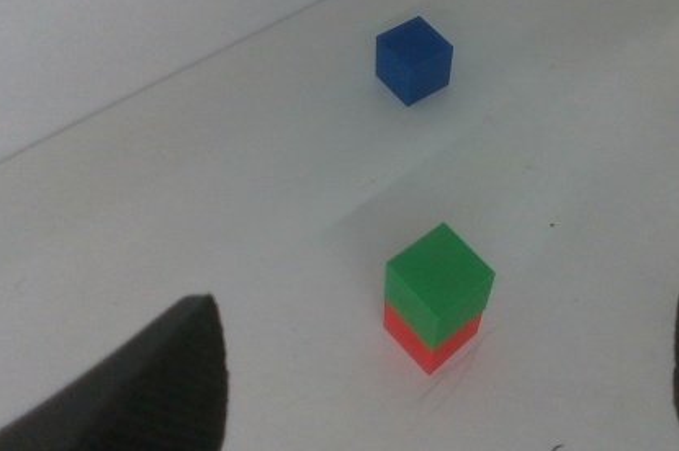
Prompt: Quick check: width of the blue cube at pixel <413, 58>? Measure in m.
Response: 0.075 m

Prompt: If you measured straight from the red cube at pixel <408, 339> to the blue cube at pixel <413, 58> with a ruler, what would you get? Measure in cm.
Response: 26.8 cm

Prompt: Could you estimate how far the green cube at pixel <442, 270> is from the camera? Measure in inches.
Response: 19.0 in

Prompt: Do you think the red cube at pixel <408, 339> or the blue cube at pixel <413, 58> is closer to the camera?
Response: The red cube

